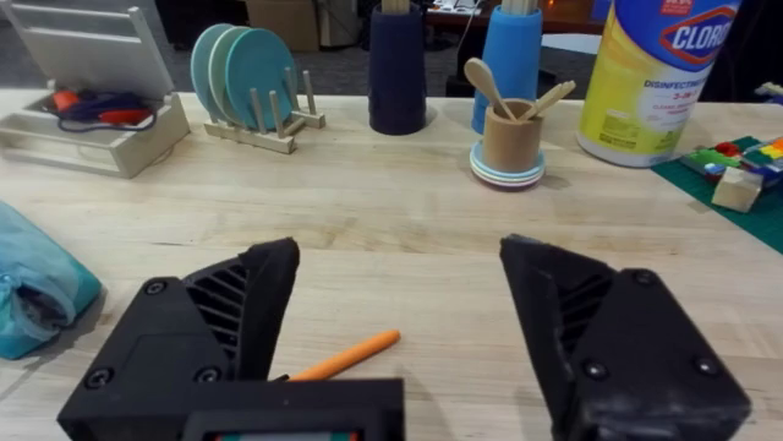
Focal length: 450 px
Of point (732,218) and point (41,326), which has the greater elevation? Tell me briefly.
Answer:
It's point (41,326).
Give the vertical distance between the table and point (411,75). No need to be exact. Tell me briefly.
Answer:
It's 7 cm up.
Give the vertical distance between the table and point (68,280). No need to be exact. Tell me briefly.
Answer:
It's 4 cm up.
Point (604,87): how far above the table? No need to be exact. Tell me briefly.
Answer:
Its height is 8 cm.
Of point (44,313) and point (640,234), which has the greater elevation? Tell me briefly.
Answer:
It's point (44,313).
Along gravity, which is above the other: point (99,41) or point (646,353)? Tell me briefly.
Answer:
Point (646,353) is higher.
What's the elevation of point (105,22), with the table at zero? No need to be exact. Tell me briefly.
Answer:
It's 13 cm up.
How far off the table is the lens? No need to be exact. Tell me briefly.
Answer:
The camera is at 28 cm.
